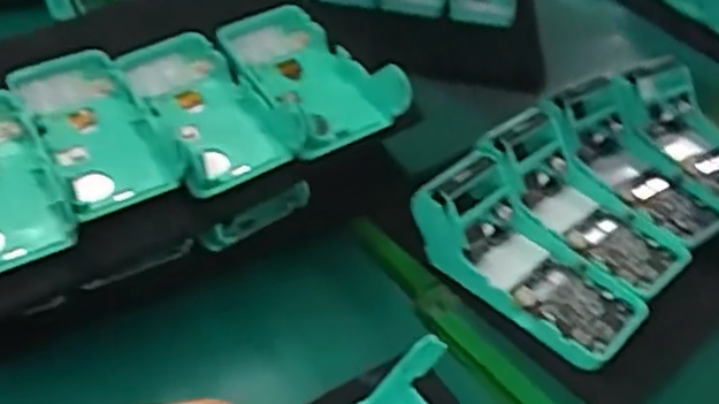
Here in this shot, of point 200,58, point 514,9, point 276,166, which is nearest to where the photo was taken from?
point 276,166

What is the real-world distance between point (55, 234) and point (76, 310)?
76 mm

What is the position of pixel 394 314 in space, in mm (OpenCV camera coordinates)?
(26, 85, 583)

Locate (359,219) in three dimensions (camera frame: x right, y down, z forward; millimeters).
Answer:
(0, 14, 621)

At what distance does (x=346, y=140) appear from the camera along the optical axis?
56.2cm

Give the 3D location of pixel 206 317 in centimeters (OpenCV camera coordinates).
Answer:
(-11.3, 8.5, 56.9)

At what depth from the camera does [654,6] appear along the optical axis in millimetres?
1087

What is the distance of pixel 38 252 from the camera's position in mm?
474

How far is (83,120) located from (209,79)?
0.097 m

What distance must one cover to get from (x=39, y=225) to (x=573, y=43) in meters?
0.741

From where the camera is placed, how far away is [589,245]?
1.986 feet

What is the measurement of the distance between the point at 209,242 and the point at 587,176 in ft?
1.128

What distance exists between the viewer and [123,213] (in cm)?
51.5

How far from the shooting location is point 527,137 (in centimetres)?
62.6

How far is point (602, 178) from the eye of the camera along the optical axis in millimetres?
706

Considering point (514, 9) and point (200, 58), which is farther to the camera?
point (514, 9)

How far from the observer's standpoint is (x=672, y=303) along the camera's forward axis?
573mm

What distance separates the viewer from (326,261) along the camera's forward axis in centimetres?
58.8

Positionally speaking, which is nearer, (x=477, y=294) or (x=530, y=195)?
(x=477, y=294)

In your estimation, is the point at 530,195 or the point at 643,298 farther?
the point at 530,195

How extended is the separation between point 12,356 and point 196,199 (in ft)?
0.533

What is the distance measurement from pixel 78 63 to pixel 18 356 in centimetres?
21.3

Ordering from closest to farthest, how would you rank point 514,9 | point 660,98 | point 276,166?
point 276,166
point 660,98
point 514,9
